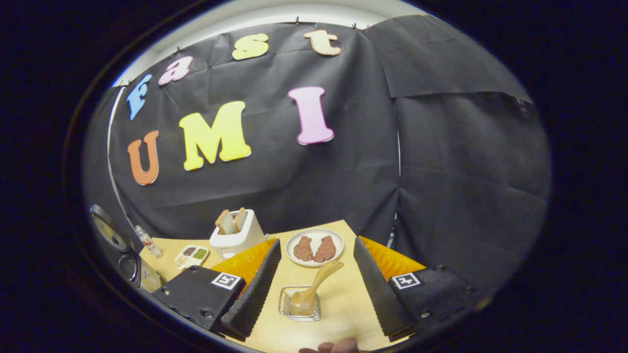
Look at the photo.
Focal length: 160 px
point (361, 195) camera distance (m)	0.853
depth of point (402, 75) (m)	0.592
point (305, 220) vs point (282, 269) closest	point (282, 269)
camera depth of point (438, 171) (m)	0.591
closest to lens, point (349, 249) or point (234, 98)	point (349, 249)
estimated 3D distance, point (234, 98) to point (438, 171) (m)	1.078
